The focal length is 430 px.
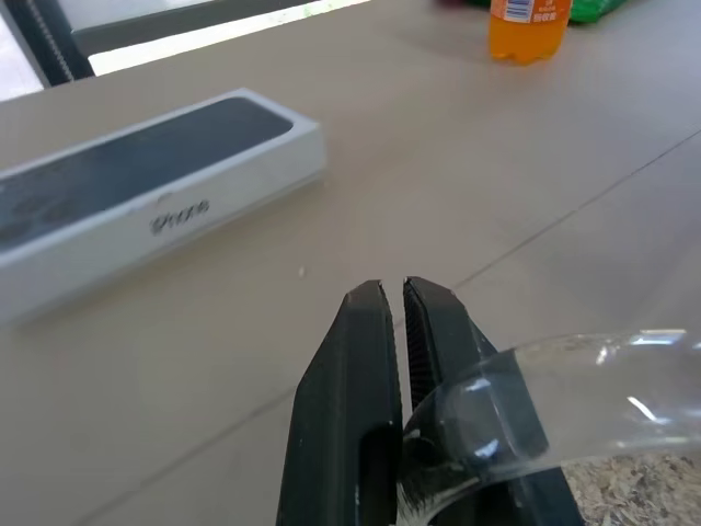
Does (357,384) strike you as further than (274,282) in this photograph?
No

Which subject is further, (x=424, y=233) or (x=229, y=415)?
(x=424, y=233)

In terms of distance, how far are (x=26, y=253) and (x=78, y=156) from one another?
0.288ft

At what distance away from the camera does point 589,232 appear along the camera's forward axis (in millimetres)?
201

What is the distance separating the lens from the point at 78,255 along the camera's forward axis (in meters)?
0.179

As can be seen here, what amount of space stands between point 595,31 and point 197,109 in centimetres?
36.4

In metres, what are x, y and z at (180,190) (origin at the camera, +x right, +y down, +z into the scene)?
(-0.077, -0.035, 0.196)

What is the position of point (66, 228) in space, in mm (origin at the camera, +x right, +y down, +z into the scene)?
(-121, -16, 182)

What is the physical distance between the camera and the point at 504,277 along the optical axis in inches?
7.24

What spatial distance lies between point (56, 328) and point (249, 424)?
105 mm

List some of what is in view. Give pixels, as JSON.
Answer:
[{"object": "glass mug", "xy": [570, 379]}]

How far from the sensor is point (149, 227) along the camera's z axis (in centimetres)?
19.2

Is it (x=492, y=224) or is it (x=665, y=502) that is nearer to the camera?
(x=665, y=502)

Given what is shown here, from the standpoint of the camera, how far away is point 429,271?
191 mm

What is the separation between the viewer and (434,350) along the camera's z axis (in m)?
0.071

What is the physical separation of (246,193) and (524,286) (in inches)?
5.41

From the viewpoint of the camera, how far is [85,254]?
18.0cm

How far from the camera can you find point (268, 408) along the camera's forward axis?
15.0 cm
